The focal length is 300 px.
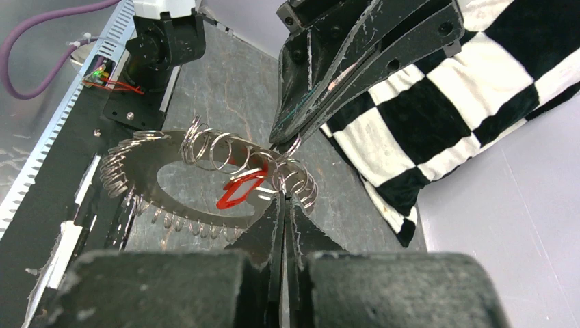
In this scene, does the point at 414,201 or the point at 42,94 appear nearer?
the point at 42,94

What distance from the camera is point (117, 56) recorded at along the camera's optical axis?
1.559 ft

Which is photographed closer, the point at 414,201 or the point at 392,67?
the point at 392,67

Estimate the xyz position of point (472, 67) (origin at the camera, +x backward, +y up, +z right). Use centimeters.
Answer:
(-58.1, 19.4, 36.4)

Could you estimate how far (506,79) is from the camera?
22.81 inches

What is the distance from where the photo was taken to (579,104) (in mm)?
640

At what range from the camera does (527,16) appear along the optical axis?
540 millimetres

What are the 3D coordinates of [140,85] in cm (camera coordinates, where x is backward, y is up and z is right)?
(-46.0, 12.4, -23.2)

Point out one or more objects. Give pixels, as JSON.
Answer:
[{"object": "ring chain", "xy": [170, 167]}]

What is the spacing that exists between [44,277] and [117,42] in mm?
368

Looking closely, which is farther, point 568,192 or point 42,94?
point 568,192

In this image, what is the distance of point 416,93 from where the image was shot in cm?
61.5

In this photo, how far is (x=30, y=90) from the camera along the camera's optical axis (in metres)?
0.38

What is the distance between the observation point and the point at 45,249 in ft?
1.06

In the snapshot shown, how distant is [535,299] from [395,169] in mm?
376

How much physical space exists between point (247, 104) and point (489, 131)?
52.6 cm

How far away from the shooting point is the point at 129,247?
376 millimetres

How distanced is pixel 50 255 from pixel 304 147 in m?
0.47
